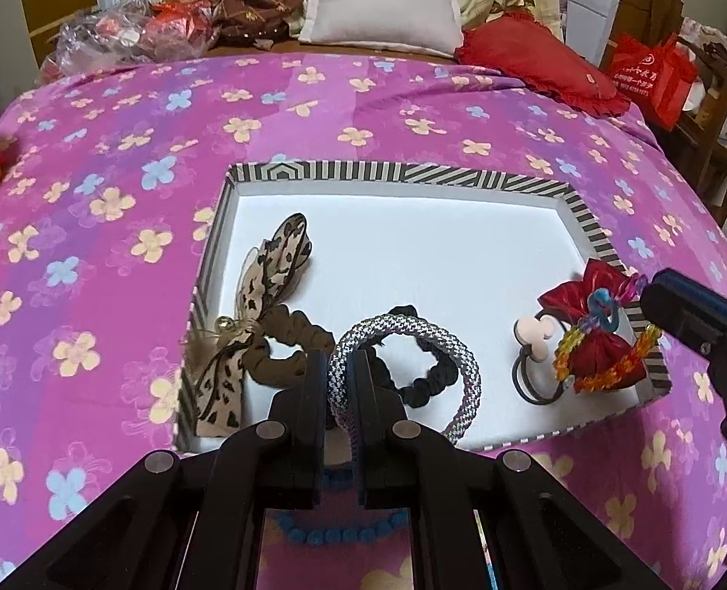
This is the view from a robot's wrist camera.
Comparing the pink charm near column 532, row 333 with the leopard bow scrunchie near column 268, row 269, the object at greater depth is the pink charm.
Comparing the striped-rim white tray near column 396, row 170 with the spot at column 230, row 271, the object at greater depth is the striped-rim white tray near column 396, row 170.
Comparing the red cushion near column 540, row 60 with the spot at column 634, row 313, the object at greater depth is the red cushion near column 540, row 60.
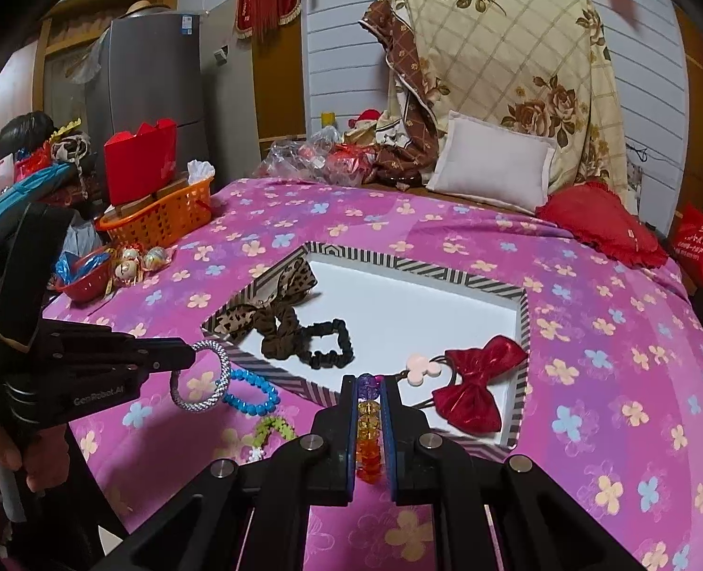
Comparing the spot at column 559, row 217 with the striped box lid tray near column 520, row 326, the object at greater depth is the spot at column 559, row 217.
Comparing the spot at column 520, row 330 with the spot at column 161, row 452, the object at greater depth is the spot at column 520, row 330.
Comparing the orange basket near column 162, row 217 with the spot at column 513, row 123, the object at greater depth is the spot at column 513, row 123.
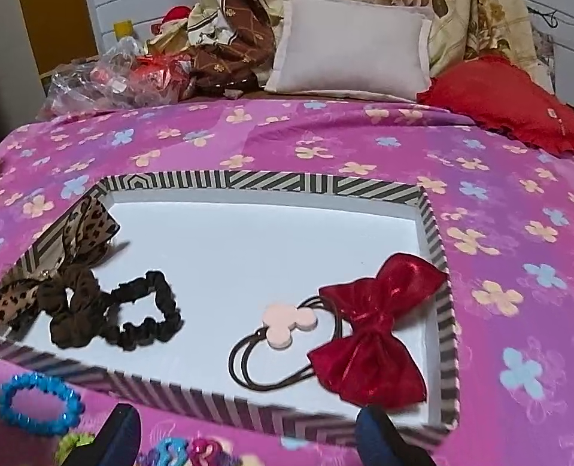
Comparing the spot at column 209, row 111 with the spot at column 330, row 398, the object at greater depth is the spot at column 209, row 111.
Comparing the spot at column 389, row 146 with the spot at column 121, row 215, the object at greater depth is the spot at column 389, row 146.
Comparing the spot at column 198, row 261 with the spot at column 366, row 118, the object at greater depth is the spot at column 366, row 118.
